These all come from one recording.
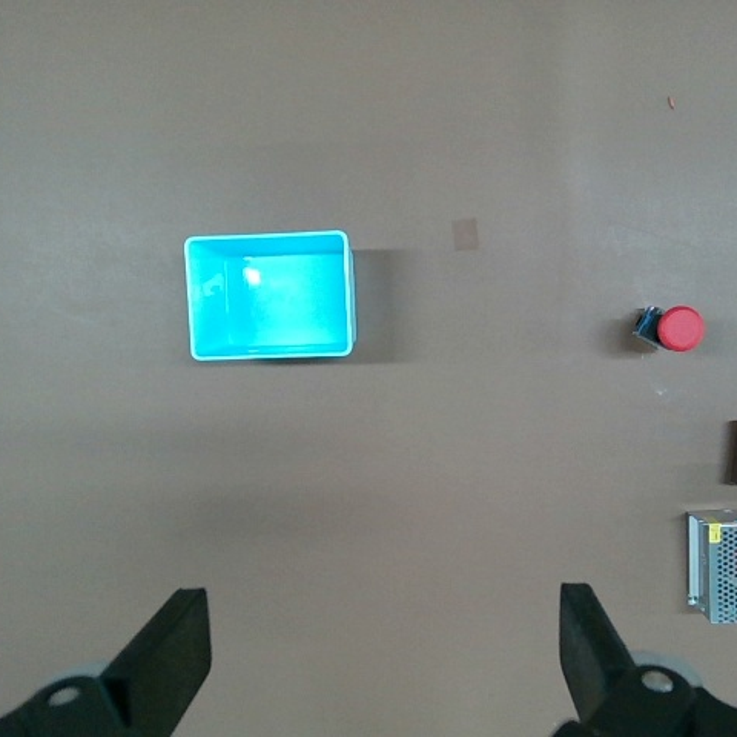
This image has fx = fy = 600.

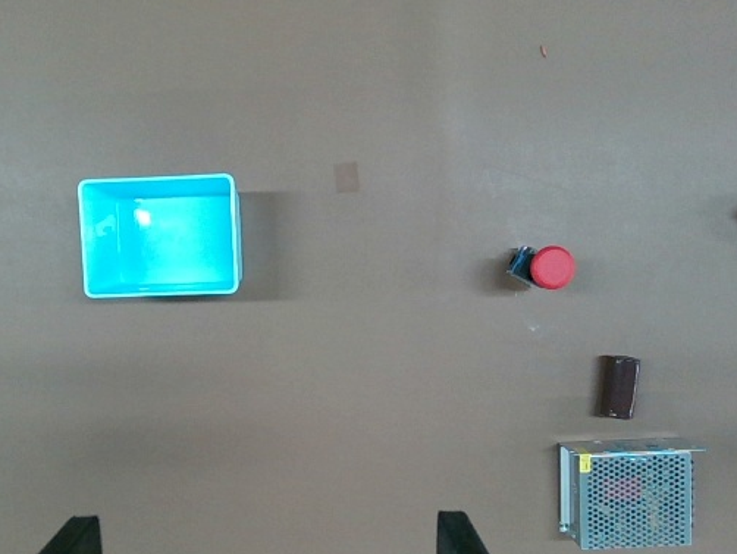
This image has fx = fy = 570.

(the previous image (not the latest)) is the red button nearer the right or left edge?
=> Right
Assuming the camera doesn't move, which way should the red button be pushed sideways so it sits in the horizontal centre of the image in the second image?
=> Left
